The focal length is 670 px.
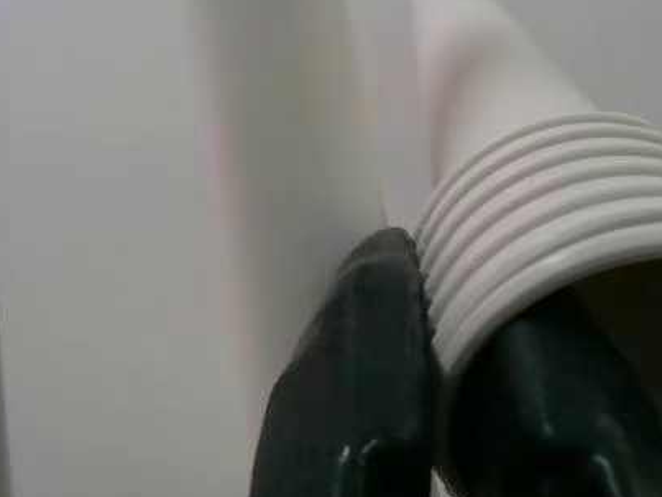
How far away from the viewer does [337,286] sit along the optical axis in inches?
2.82

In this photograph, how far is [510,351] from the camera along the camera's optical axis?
61 millimetres

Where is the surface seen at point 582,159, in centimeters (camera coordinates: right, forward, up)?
(2.8, 7.2, 1.0)

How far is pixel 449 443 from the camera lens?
71 mm

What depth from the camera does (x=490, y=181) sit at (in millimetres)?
75

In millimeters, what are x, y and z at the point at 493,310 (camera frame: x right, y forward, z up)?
(15, 62, -6)

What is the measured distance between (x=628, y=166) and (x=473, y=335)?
26 millimetres

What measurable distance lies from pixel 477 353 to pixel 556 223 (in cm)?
1.5

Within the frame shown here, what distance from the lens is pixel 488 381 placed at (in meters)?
0.063

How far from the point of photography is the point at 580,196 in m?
0.066

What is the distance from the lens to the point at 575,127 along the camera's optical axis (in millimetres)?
77

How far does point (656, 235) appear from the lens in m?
0.060

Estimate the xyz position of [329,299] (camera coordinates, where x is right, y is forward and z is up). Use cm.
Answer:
(0.0, 7.1, -0.5)

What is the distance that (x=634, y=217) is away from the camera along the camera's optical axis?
6.2 centimetres
